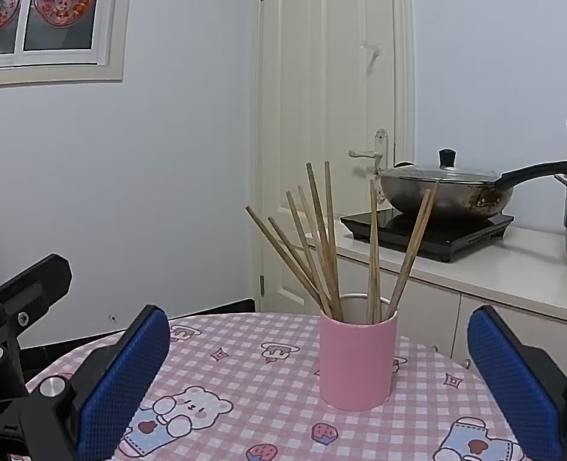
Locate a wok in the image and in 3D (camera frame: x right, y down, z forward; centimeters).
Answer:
(447, 189), at (31.3, -7.6, 66.9)

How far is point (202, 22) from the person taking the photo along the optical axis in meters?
1.61

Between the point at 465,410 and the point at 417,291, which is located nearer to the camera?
the point at 465,410

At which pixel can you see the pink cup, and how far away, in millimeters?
(357,362), 349 millimeters

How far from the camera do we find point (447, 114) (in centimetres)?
100.6

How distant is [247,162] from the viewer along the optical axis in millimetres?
1905

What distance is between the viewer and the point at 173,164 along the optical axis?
1.69 metres

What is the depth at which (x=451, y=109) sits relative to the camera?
99.2 cm

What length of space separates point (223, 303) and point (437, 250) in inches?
59.83

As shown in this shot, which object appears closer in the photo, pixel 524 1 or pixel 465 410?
pixel 465 410

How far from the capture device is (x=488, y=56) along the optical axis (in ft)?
2.81

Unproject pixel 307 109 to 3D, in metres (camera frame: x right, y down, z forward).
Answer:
(0.097, -0.501, 1.510)

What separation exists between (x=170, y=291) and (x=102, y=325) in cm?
39.0

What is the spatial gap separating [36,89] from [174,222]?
90.3cm

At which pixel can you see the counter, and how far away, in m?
[532,281], 0.506 m

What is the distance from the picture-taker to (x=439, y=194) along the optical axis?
68.0cm

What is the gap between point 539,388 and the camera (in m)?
0.07

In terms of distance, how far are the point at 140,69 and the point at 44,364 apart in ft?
4.78

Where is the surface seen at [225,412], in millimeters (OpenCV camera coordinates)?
(-65, 194, 367)

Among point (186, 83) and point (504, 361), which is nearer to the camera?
point (504, 361)
